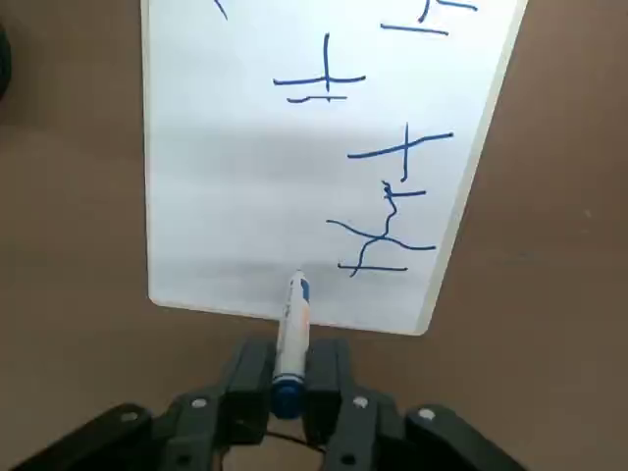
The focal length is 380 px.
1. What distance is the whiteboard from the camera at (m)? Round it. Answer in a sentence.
That's 0.25 metres.
